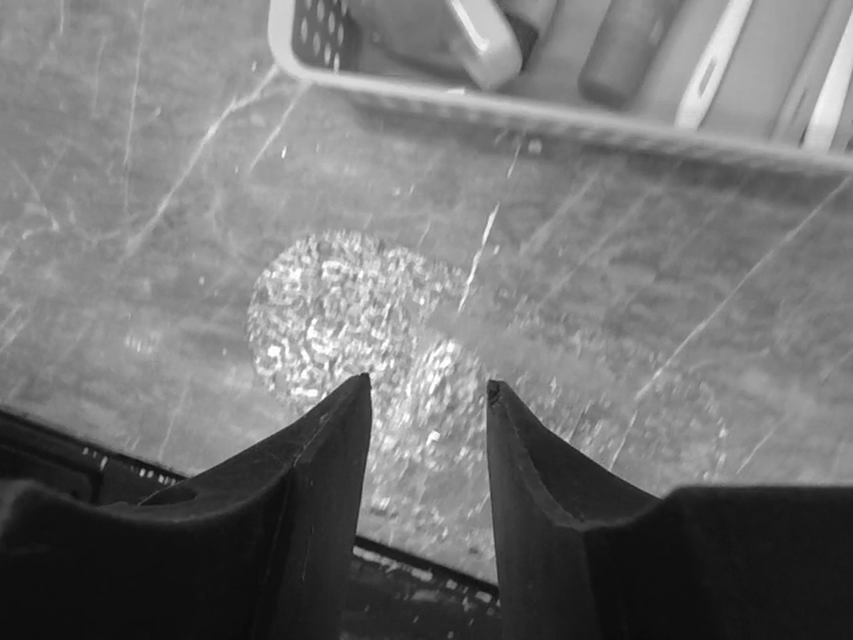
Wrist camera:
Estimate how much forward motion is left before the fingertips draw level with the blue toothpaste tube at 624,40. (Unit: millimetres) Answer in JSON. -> {"answer_mm": 209}
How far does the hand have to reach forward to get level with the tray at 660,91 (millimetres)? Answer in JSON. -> {"answer_mm": 212}
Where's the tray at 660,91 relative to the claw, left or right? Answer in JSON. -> {"answer": "right"}
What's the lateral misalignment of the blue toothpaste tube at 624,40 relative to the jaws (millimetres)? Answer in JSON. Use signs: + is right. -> {"right_mm": 93}
